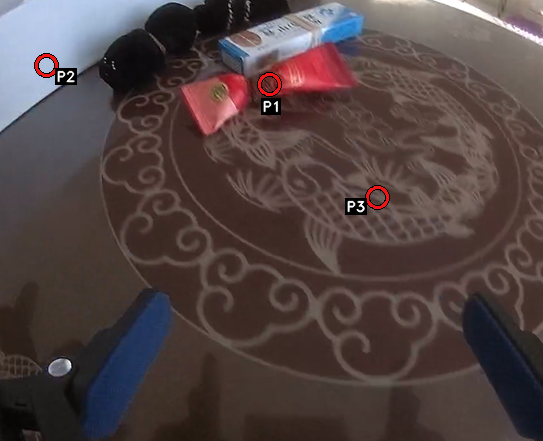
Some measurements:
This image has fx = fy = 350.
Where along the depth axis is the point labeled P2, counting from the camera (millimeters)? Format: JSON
{"estimate_mm": 262}

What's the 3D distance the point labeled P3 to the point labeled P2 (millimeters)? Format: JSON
{"estimate_mm": 320}

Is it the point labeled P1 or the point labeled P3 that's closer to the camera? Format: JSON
{"estimate": "point labeled P3"}

